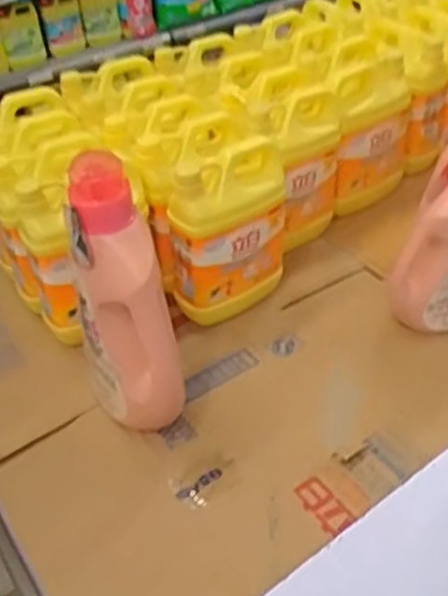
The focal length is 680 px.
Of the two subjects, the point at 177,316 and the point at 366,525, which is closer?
the point at 366,525

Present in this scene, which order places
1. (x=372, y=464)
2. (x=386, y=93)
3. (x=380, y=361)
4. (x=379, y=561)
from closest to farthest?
(x=379, y=561) < (x=372, y=464) < (x=380, y=361) < (x=386, y=93)

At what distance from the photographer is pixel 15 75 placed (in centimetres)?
265.7

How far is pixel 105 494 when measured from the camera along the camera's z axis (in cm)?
74.6

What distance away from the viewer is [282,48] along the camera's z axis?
1.039 meters

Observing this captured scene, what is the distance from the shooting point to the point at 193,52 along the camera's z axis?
105.9cm

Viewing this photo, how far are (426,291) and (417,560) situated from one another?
316 mm

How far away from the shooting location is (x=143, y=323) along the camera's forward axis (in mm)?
649

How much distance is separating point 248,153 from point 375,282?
0.272m

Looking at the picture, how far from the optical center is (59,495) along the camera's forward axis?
2.481 feet

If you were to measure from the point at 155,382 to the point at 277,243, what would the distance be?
276 mm

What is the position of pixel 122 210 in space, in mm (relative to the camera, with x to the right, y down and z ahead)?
(-94, -82, 637)

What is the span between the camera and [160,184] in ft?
2.725

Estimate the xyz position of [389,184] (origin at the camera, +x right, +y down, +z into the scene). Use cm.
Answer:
(26.4, -18.1, 108.8)

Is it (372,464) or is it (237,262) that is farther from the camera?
(237,262)

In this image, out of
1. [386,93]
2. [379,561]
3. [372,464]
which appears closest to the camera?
[379,561]

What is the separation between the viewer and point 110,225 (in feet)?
2.105

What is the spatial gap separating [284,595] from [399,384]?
29.7cm

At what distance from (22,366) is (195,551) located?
0.341 metres

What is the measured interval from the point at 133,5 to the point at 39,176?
2.191 meters

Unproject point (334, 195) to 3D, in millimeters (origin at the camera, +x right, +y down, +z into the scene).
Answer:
(163, -152, 1008)

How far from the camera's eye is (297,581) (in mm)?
629

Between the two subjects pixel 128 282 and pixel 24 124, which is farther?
pixel 24 124
